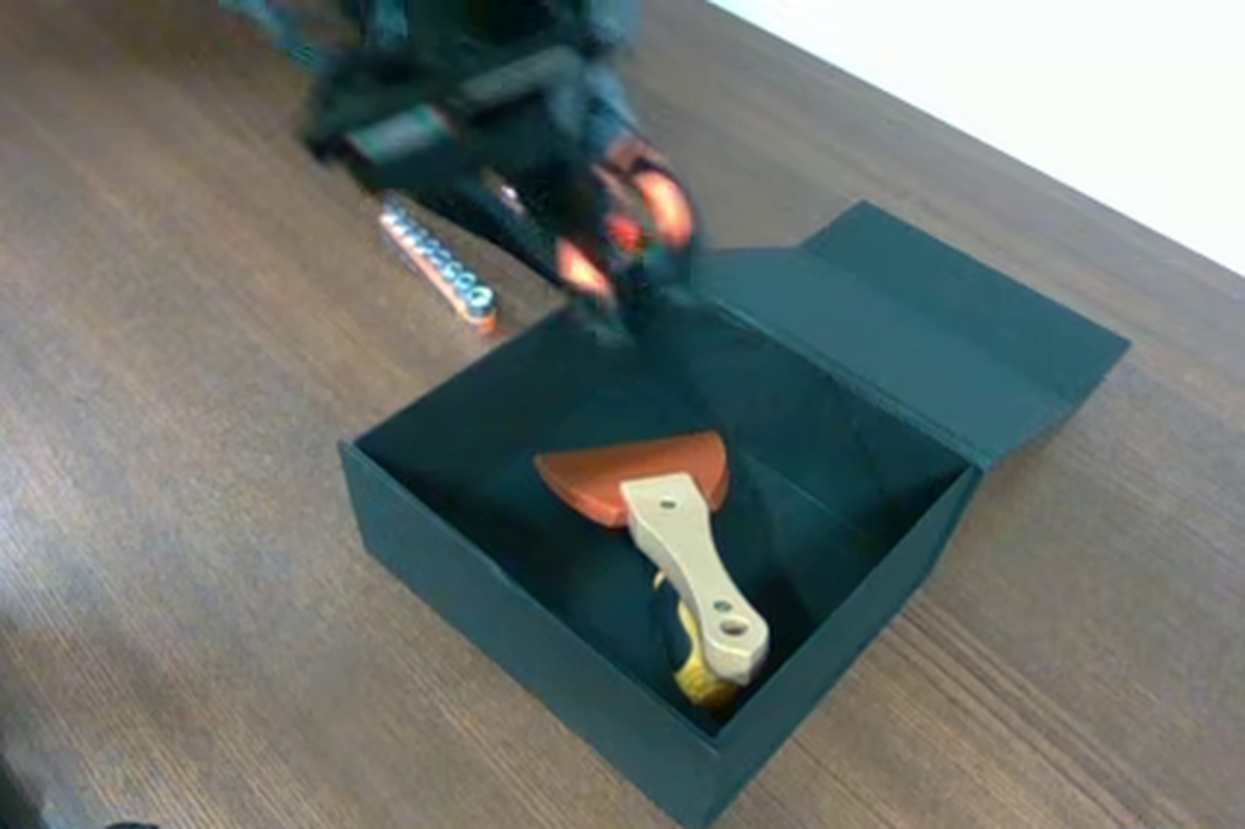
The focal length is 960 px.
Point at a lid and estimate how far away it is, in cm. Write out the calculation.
Position in the image: (948, 311)
Endpoints: (768, 250), (1073, 412)
Apparent span = √((1073 − 768)² + (412 − 250)²) = 345 px
Actual span ≈ 20.2 cm
Depth = focal length × actual span / apparent span = 960 × 20.2 / 345 = 56.2 cm
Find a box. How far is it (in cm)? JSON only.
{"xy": [868, 358], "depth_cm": 46.8}
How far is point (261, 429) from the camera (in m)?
0.497
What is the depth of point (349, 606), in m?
0.437
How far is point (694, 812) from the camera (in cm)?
36.3
